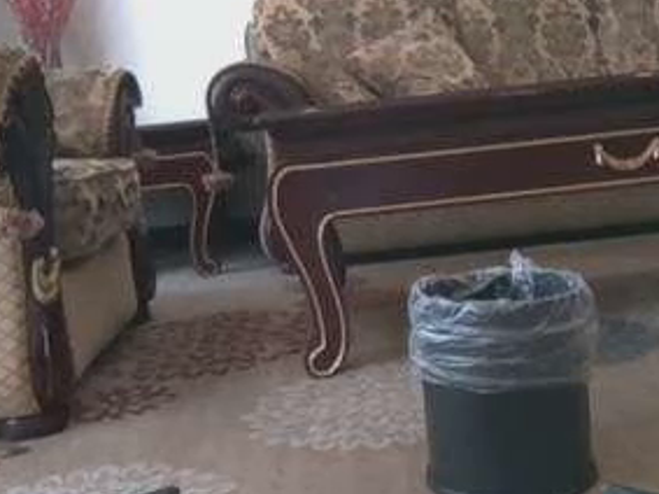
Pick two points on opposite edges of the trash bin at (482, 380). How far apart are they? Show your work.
True size ≈ 20.3 cm
Opposite edges: (422, 380), (587, 380)
Apparent size = 587 − 422 = 165 px
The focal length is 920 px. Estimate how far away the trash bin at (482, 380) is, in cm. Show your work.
Distance = focal length × true size ÷ apparent size = 920 × 20.3 ÷ 165 = 113.2 cm
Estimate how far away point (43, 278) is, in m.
1.579
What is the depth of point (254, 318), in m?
2.348
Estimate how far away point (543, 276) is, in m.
1.227
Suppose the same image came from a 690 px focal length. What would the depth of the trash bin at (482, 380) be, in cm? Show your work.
Distance = focal length × true size ÷ apparent size = 690 × 20.3 ÷ 165 = 84.9 cm
